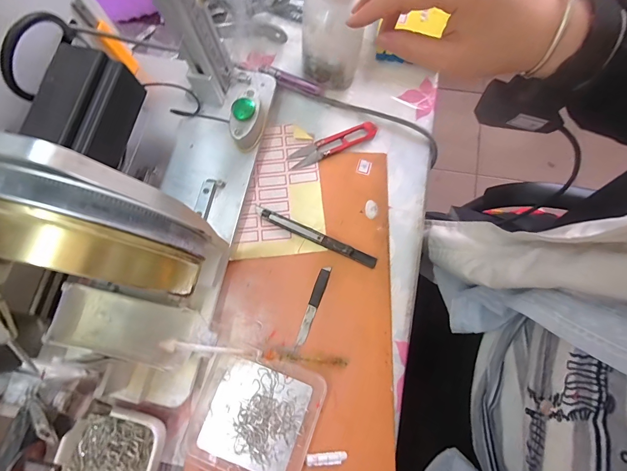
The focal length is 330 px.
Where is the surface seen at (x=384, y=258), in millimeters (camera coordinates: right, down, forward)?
(71, 24, 335)

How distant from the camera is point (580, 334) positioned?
0.213 meters

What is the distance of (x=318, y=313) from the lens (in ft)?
1.060

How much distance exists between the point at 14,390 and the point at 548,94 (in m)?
0.427

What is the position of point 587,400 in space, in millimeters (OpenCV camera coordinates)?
(171, 103, 207)

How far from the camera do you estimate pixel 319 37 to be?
0.315 meters

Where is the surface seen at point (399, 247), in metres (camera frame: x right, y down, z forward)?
(0.087, 0.012, 0.337)

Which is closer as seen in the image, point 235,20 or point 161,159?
point 161,159

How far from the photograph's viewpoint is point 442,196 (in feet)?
3.397

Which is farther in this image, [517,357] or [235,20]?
[235,20]

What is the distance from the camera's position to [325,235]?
0.340 m

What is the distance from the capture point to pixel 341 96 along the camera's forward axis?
0.380 m

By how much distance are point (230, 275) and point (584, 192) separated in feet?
1.502

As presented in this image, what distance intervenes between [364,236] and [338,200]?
4.8cm

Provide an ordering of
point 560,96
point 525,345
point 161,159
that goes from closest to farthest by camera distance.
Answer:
point 560,96, point 525,345, point 161,159

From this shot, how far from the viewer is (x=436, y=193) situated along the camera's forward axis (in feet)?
3.399

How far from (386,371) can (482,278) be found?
0.123 metres

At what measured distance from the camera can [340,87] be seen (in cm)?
37.8

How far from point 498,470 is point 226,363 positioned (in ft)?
0.879

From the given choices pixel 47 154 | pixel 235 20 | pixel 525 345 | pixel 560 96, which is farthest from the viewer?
pixel 235 20

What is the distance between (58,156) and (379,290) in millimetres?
270

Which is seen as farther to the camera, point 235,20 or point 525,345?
point 235,20

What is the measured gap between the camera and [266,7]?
405 millimetres
